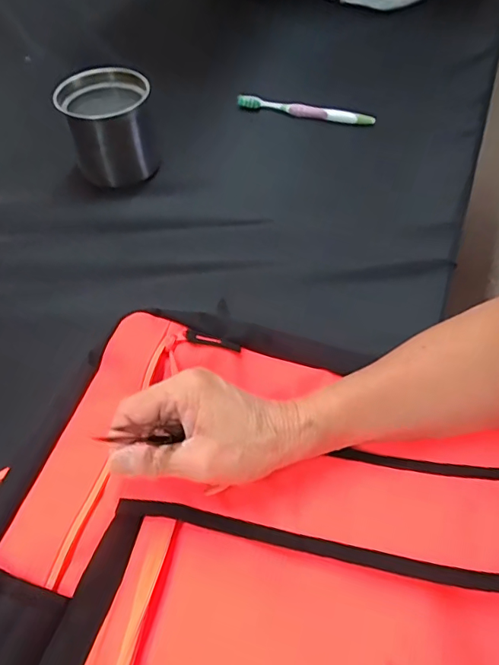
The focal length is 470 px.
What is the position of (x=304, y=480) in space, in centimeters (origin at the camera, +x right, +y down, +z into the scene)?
(3.8, 10.2, 32.7)

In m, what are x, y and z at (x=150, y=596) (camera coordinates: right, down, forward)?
(-0.061, 0.162, 0.291)

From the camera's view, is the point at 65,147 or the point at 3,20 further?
the point at 3,20

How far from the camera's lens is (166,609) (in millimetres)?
289

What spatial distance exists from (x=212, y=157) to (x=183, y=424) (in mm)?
541

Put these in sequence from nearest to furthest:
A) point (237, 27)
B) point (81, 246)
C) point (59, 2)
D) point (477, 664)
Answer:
point (477, 664) < point (81, 246) < point (59, 2) < point (237, 27)

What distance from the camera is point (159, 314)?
0.388 m

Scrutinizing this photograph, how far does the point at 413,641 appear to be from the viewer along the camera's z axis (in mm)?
283

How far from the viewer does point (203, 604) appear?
293 millimetres

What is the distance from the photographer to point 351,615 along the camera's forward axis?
291mm

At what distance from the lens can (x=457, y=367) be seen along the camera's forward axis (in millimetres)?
313

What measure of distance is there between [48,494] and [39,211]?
0.355m

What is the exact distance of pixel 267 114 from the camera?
668 mm

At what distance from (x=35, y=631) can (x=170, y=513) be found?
101 mm

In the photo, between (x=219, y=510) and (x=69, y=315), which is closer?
(x=219, y=510)

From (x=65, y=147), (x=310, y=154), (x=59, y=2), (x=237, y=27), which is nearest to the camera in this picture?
(x=65, y=147)

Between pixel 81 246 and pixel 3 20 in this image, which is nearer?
pixel 81 246

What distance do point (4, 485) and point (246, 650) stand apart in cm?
19.1

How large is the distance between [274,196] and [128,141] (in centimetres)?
28.5

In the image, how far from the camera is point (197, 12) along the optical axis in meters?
1.072

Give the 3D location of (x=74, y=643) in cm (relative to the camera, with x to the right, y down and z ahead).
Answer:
(-10.7, 19.0, 28.9)

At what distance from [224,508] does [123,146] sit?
0.420 metres

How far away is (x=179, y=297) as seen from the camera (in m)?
0.467
